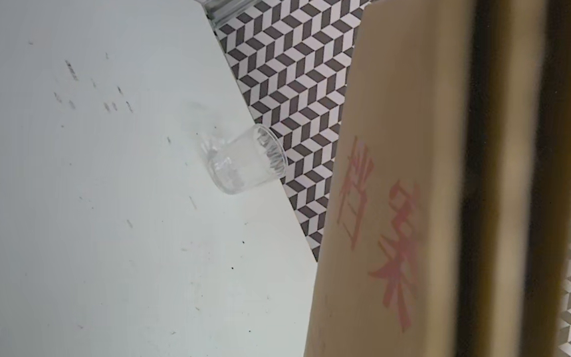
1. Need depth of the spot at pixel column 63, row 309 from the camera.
41.6cm
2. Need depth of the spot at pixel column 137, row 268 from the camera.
48.8cm
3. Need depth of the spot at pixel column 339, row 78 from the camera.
78.2cm
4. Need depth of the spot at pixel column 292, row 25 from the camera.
79.9cm
